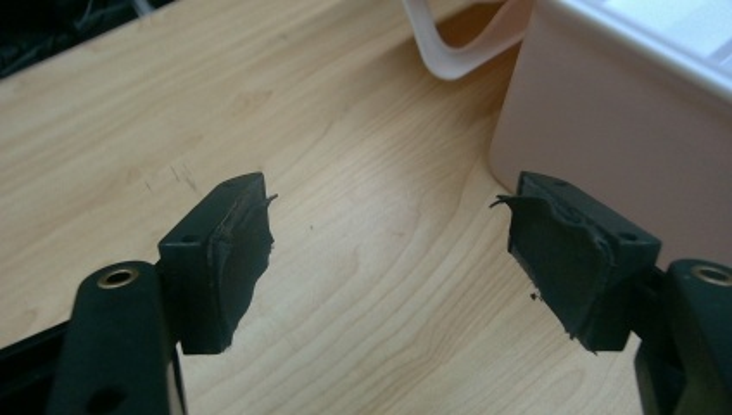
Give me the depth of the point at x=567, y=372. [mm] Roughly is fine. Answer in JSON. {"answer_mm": 196}
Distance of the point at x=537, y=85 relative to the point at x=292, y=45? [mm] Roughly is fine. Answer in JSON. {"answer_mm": 238}
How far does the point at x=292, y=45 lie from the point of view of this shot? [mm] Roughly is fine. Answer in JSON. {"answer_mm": 339}
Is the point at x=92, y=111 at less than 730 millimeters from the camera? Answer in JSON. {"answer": true}
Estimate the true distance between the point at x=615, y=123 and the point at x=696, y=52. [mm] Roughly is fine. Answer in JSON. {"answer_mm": 35}
